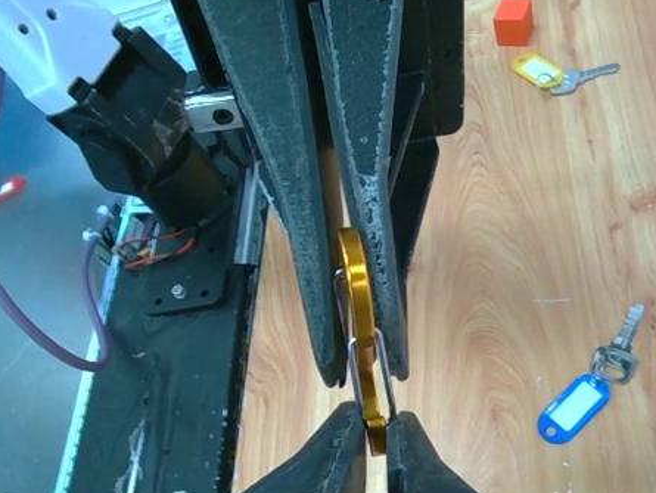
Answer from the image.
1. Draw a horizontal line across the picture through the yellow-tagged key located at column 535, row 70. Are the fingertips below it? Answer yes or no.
yes
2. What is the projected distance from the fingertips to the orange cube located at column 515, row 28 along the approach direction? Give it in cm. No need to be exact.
43
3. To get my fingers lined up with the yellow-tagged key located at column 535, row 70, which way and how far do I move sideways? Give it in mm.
right 108
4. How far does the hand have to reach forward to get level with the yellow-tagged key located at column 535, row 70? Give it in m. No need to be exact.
0.39
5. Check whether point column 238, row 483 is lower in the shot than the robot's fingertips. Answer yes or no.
yes
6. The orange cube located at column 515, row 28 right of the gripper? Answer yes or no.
yes
